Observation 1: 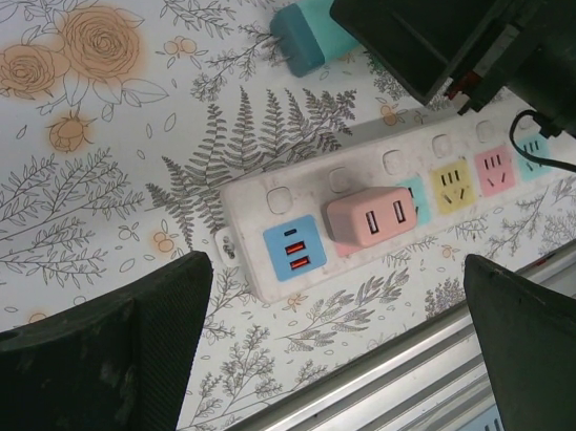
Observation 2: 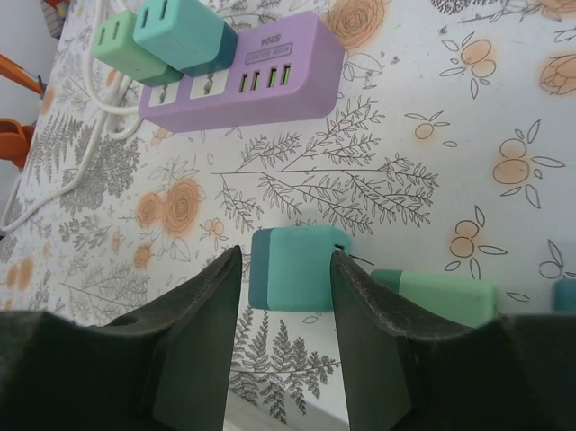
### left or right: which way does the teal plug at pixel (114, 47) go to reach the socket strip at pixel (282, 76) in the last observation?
Right

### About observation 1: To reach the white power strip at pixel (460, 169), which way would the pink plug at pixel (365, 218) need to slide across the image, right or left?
Right

